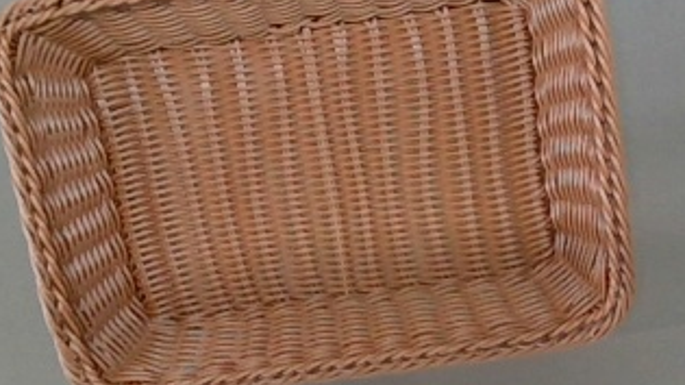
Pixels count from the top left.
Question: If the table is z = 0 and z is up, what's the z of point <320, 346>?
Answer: 1.7 inches

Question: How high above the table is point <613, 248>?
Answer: 2.5 inches

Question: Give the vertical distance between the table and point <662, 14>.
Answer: 0.0 inches

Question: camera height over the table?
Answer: 20.9 inches

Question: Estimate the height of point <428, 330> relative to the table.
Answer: 1.7 inches

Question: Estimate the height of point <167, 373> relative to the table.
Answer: 1.7 inches

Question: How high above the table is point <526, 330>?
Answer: 2.1 inches

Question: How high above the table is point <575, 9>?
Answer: 2.1 inches

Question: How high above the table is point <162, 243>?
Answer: 0.0 inches

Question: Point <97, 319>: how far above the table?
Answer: 1.4 inches

